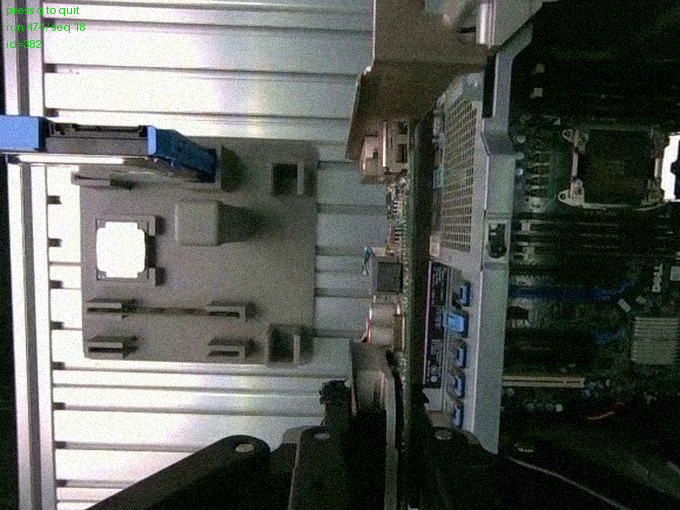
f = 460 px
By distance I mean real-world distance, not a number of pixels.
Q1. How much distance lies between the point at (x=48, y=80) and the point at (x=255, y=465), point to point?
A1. 46.5 centimetres

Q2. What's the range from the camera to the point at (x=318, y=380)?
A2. 44.6 centimetres

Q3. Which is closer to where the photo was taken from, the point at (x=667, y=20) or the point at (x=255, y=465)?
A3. the point at (x=255, y=465)

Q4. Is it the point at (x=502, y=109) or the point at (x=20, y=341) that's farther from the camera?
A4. the point at (x=20, y=341)

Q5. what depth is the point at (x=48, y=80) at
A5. 42.9 centimetres

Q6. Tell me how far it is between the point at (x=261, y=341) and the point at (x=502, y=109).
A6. 28.9 centimetres

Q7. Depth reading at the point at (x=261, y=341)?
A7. 43.8 centimetres

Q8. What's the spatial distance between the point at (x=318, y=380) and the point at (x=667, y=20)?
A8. 40.2 centimetres

